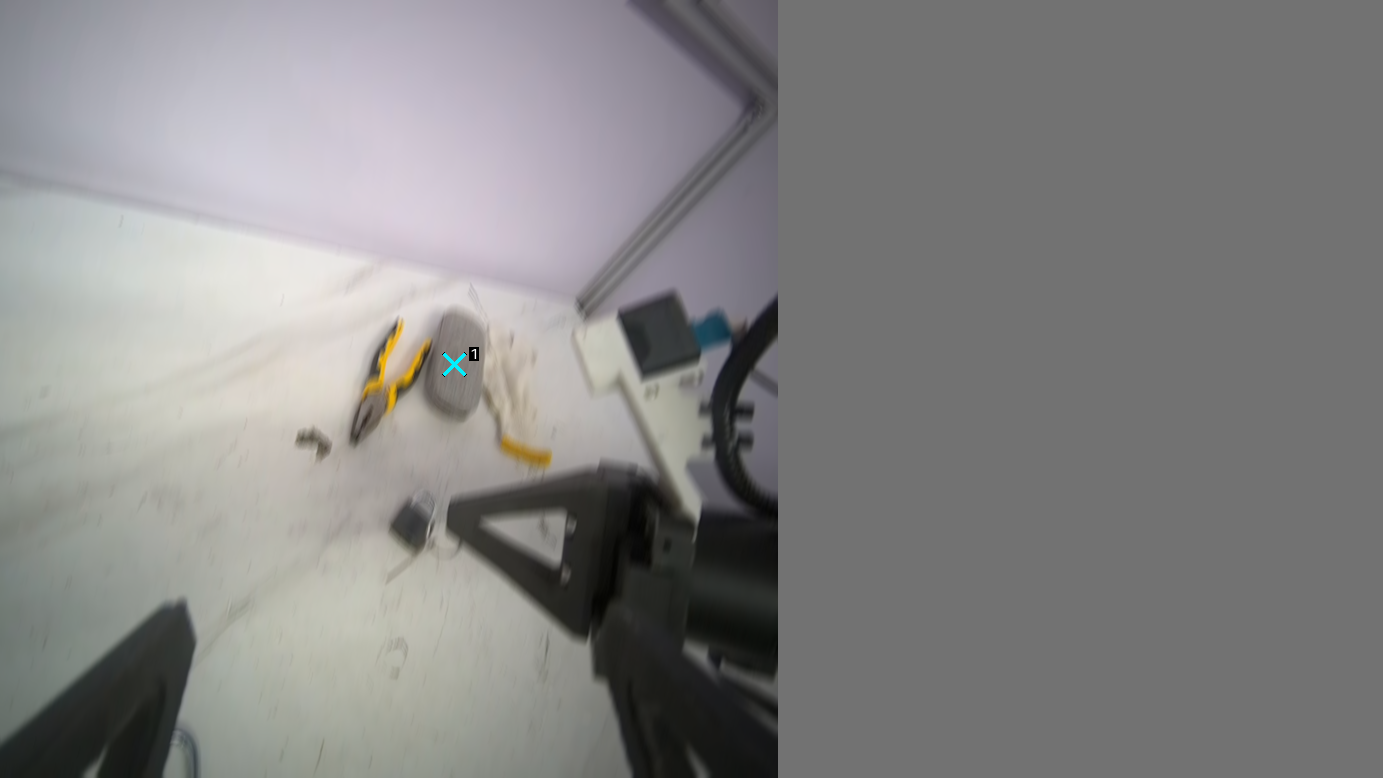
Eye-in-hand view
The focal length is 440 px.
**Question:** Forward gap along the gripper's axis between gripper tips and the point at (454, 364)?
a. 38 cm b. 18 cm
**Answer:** a. 38 cm

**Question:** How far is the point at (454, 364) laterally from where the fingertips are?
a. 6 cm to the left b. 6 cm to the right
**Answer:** b. 6 cm to the right

